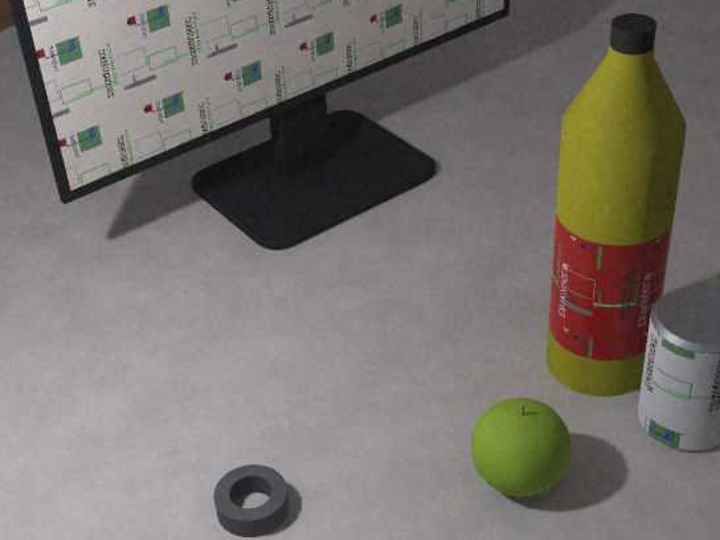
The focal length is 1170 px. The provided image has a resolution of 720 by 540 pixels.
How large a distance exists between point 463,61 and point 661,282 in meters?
0.581

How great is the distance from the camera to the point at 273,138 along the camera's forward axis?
3.973 feet

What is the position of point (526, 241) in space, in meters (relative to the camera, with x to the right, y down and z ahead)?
(0.160, -0.027, 1.132)

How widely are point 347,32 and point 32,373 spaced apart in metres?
0.450

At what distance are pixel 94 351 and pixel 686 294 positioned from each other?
1.666 ft

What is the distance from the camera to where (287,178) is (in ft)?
4.009

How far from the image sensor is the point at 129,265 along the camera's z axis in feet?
3.723

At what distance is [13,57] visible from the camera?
1.492 meters

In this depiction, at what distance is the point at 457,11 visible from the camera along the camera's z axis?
1244 millimetres

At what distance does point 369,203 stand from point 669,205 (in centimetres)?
38.6

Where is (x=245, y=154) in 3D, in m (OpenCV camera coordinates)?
(-0.123, -0.125, 1.263)

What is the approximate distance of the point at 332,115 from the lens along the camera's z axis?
1.316m

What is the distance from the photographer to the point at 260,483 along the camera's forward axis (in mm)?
891

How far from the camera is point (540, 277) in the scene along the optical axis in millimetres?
1088

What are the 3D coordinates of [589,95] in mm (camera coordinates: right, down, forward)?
(161, -122, 829)

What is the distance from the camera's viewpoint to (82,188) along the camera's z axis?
1.057m
